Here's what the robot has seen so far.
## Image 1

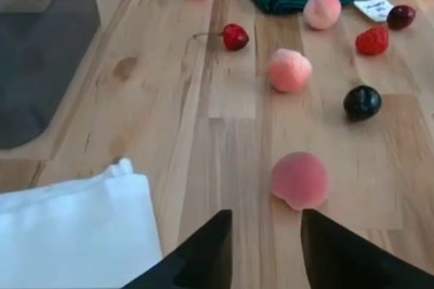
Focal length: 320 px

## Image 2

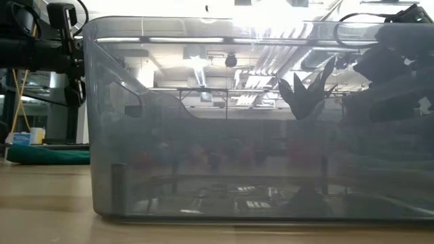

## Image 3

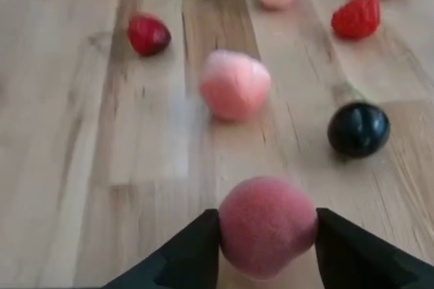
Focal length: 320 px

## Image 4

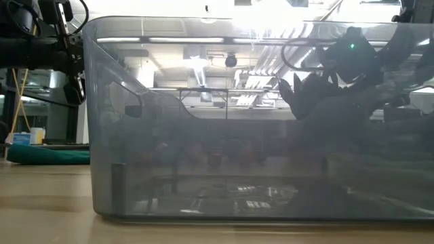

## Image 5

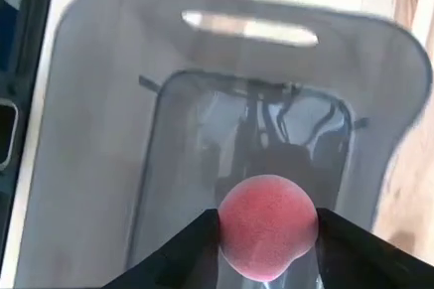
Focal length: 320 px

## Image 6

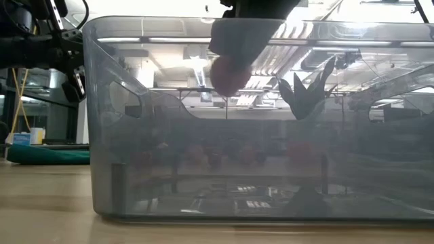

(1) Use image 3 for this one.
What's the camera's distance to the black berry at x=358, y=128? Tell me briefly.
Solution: Depth: 132 millimetres.
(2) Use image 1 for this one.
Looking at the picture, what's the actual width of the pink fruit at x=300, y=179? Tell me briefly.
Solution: Probably around 32 millimetres.
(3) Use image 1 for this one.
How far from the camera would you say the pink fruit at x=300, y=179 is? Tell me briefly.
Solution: Around 174 millimetres.
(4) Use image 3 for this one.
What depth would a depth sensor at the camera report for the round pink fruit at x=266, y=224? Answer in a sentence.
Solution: The round pink fruit at x=266, y=224 sits about 98 millimetres away.
